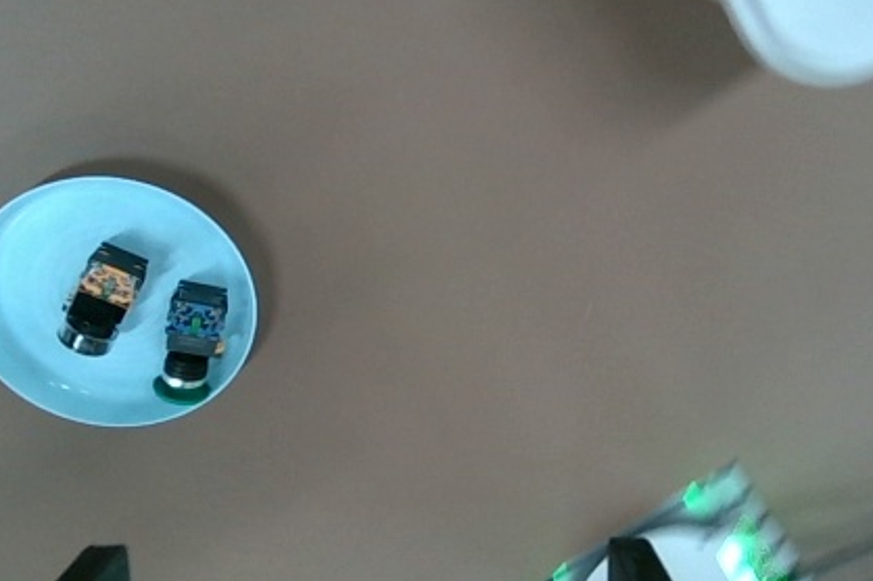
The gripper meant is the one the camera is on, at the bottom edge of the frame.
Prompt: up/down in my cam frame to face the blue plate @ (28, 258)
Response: up

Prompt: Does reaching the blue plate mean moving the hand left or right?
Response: left

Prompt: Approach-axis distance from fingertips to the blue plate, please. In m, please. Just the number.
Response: 0.360

